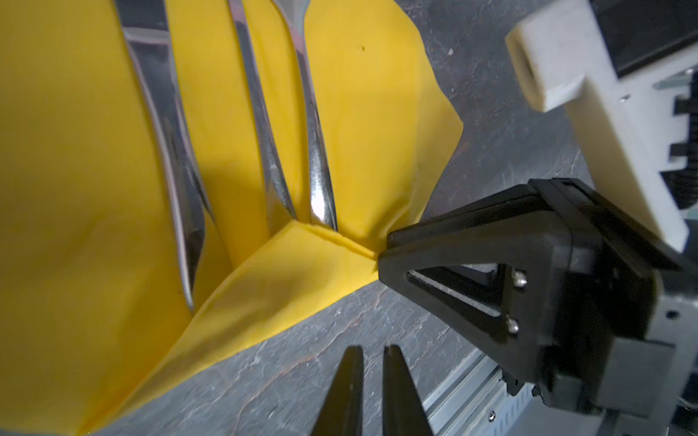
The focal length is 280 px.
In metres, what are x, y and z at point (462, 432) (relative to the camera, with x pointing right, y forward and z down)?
(0.098, 0.246, 0.171)

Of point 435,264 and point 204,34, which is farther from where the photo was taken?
point 435,264

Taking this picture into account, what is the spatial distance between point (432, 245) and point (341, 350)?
0.08 meters

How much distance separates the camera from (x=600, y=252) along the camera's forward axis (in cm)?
9.0

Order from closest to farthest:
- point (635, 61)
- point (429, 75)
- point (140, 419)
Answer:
point (635, 61) < point (140, 419) < point (429, 75)

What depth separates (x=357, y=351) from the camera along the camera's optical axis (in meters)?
0.09

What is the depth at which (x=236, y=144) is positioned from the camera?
4.34 inches

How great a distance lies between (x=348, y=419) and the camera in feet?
0.22

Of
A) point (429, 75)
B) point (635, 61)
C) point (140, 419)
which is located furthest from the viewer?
point (429, 75)

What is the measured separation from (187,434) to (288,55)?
0.15 m

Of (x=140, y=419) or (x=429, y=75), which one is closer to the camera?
(x=140, y=419)

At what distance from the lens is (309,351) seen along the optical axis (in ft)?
0.48

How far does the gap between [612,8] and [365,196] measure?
0.365ft

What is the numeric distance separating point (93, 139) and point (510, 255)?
142mm

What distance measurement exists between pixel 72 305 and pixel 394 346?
10.0 centimetres

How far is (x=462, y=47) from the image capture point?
0.17 metres

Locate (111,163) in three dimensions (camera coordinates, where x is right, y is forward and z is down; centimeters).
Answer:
(-7.3, 9.3, -1.6)

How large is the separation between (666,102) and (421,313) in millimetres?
154

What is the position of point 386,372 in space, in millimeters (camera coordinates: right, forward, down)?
(11, 83, 41)

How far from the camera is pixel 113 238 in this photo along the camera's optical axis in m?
0.10

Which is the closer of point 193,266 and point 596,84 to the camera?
point 596,84

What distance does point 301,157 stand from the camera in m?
0.12

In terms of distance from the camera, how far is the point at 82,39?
0.277ft
